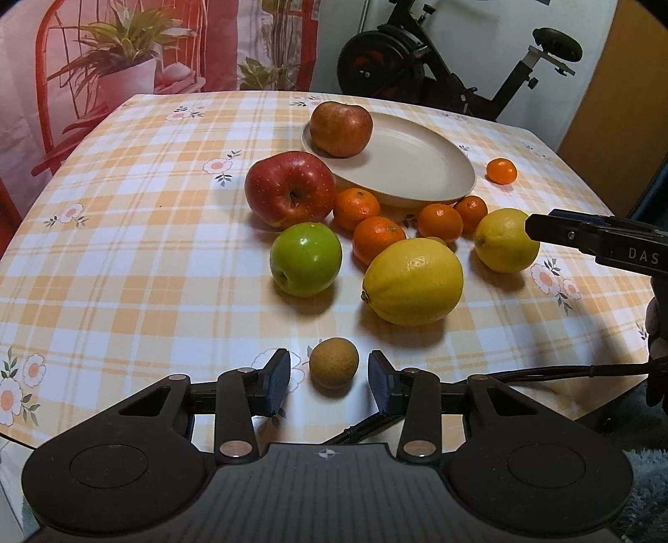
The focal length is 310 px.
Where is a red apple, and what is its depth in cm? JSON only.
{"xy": [290, 188], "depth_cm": 21.3}
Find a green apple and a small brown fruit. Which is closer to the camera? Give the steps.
Green apple: pixel (306, 259), depth ≈ 18.1 cm
Small brown fruit: pixel (334, 362), depth ≈ 14.9 cm
Compare the depths: 14.9 < 18.1
Closer: small brown fruit
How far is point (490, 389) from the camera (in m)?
0.085
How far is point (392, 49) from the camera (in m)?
1.074
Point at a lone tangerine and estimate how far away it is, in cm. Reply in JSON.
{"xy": [501, 171], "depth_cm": 33.7}
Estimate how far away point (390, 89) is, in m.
1.231
